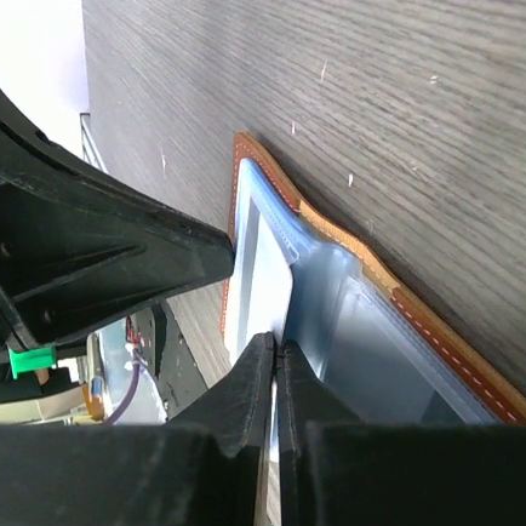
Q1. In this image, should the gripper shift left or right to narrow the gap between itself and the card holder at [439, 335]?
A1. right

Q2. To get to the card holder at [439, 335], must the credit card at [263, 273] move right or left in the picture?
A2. right

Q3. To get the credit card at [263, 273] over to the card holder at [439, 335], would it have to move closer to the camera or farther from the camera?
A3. closer

